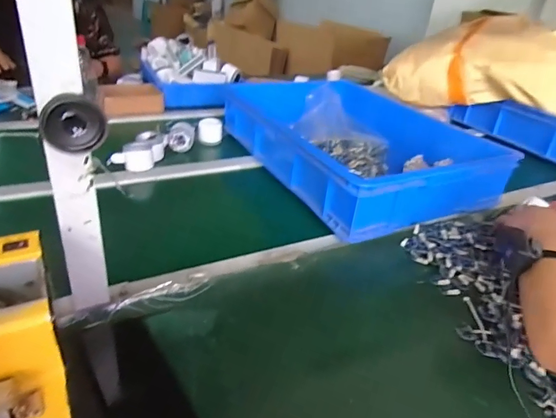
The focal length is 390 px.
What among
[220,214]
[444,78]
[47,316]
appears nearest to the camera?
[47,316]

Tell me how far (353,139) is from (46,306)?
757 mm

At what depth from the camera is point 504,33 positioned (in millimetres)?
1137

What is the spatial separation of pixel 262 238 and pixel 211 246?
5.91 inches

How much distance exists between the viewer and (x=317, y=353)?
0.511 metres

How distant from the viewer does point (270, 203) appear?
985mm

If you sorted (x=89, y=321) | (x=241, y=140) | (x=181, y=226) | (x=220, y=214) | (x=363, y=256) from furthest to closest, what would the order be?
(x=241, y=140) → (x=220, y=214) → (x=181, y=226) → (x=363, y=256) → (x=89, y=321)

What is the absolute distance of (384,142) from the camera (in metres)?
0.946

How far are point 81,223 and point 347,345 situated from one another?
36.1cm

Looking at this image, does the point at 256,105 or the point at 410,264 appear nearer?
the point at 410,264

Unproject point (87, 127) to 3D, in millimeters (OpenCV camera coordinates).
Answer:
(-176, -75, 360)

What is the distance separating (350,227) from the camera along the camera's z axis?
655mm

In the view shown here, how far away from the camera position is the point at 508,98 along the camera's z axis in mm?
1113

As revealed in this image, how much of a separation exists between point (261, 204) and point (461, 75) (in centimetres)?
68.7

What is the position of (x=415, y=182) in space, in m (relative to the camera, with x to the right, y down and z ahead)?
(0.227, -0.043, 0.651)

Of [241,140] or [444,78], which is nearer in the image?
[241,140]

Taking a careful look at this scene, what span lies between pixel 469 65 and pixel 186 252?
0.899 metres

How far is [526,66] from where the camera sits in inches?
42.12

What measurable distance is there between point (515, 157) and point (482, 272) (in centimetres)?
27.8

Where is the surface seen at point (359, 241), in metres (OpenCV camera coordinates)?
(0.137, 0.054, 0.665)

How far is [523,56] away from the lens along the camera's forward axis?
3.588 ft

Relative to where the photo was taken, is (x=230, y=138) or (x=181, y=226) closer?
(x=181, y=226)

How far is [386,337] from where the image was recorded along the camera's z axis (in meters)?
0.540
